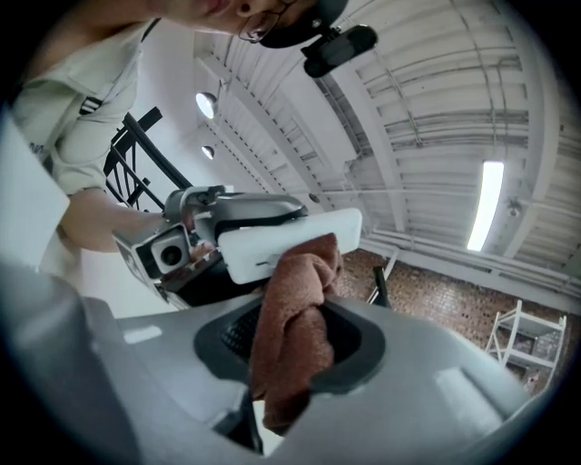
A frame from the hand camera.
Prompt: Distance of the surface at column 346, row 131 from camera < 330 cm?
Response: yes

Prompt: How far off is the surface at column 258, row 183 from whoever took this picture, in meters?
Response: 5.991

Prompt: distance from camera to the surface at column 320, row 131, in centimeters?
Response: 173.2

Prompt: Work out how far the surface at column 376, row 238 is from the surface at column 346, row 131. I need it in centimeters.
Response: 218.6

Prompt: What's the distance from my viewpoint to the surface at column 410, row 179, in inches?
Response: 62.6

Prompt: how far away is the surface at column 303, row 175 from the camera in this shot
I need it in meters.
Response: 3.102

